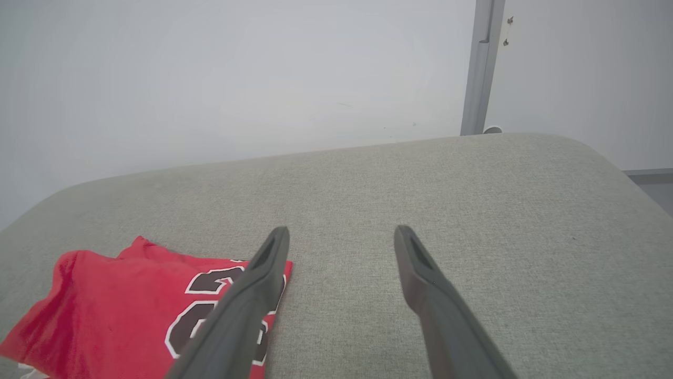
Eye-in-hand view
[request] Estimate how far from the lens the garment at pixel 121,310 is. Roughly is fine. Write numbers in words.
[reply] Twenty-one centimetres
[request] Estimate how far from the lens point 108,169 is. Roughly is fine. Write numbers in words.
[reply] Seventy-four centimetres
[request] Estimate how far from the lens point 481,17 is. Roughly is fine. Write numbers in words.
[reply] Fifty centimetres
[request] Estimate how far from the lens point 161,60 is. Roughly is fine. Write numbers in words.
[reply] Fifty-five centimetres
[request] Estimate how far from the lens point 370,160 is. Roughly is fine. Write numbers in words.
[reply] Forty-one centimetres
[request] Estimate how far from the lens point 333,19 is. Roughly is fine. Write numbers in words.
[reply] Fifty centimetres
[request] Could you work out the distance between the garment at pixel 121,310 and point 481,17? Roughly is fine. Write numbers in words.
[reply] Seventy-one centimetres
[request] which is nearer, point 276,121 or point 359,246
[reply] Point 359,246
